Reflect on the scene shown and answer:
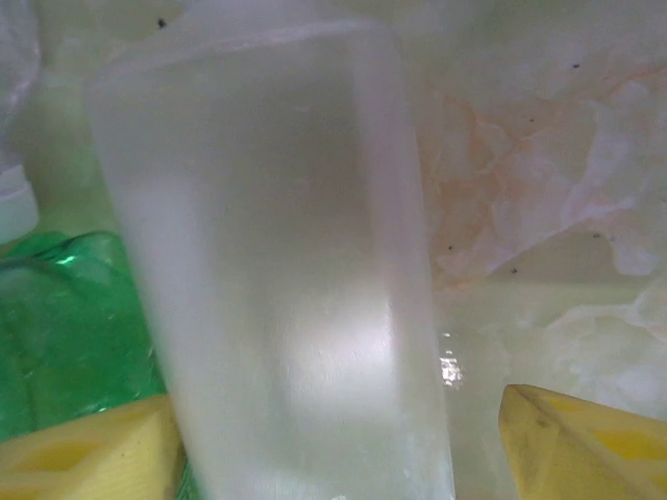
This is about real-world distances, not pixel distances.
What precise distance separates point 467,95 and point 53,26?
0.12m

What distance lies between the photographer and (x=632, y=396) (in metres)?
0.13

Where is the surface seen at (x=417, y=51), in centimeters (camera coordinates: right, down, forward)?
(2.2, -5.4, 10.9)

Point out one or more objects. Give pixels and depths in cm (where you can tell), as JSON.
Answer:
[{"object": "clear bottle", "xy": [281, 281]}, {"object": "worktop", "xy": [542, 208], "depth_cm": 11.8}, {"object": "green bottle", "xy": [63, 323]}]

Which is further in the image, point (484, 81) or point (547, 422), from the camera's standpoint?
point (484, 81)

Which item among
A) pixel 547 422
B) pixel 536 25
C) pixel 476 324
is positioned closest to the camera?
pixel 547 422

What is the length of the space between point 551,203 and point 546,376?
0.06 metres

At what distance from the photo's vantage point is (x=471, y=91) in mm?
110

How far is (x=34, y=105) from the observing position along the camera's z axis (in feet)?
0.39

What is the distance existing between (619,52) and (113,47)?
138 mm

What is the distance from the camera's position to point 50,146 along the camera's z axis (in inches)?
4.73

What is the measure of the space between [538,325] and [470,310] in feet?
0.07

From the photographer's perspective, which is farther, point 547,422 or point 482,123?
point 482,123

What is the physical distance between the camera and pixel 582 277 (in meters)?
0.12

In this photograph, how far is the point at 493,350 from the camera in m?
0.13

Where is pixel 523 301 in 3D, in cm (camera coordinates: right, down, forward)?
(5.8, 1.6, 12.5)

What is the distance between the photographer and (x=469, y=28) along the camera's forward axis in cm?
10.7

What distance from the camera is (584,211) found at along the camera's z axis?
0.12 metres
